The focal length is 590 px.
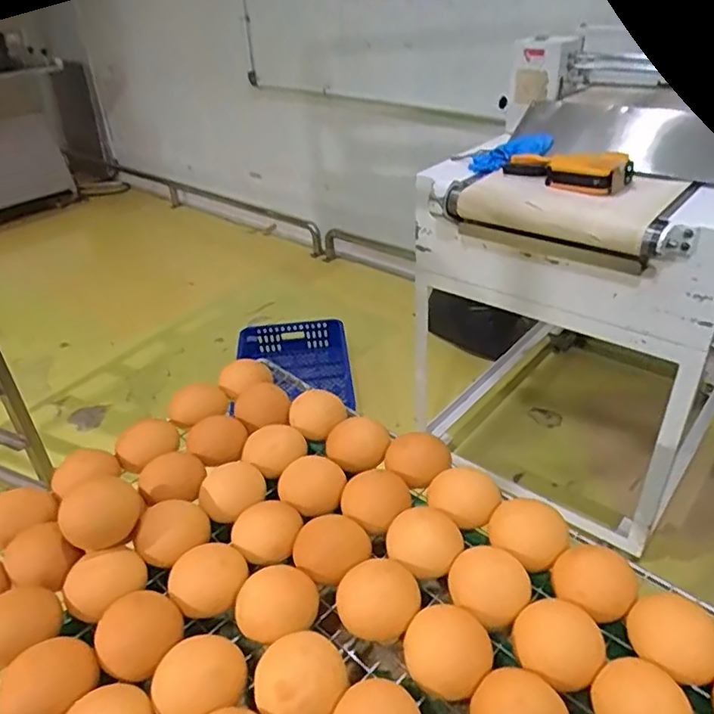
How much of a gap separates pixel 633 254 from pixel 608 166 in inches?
7.12

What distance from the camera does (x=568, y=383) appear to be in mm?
2162

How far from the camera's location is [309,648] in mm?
522

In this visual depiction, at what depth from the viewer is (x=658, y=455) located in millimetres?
1254

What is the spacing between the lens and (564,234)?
44.08 inches

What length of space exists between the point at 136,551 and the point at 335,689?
0.279 metres

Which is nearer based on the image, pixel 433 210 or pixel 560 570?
pixel 560 570

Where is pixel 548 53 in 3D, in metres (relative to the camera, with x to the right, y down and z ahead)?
(0.436, -0.691, 1.344)

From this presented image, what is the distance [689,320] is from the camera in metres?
1.102

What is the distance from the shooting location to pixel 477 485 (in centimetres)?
67.7

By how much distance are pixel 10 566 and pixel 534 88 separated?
1.394 metres

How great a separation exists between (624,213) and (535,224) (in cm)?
15.6

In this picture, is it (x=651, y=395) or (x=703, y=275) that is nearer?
(x=703, y=275)

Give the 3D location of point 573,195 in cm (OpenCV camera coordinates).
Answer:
(41.7, -31.1, 113.8)

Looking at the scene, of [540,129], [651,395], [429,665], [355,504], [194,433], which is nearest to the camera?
[429,665]

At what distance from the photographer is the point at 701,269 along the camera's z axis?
104.1cm

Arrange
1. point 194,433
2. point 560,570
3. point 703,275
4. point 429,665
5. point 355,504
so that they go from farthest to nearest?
point 703,275 > point 194,433 > point 355,504 > point 560,570 > point 429,665

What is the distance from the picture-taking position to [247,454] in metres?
0.771

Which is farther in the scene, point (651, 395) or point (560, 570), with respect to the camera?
point (651, 395)

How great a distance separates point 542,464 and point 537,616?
4.762 feet

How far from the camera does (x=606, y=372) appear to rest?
2112 millimetres

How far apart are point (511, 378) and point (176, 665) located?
1.766 meters

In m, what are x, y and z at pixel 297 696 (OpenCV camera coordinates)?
(-0.050, 0.288, 0.501)
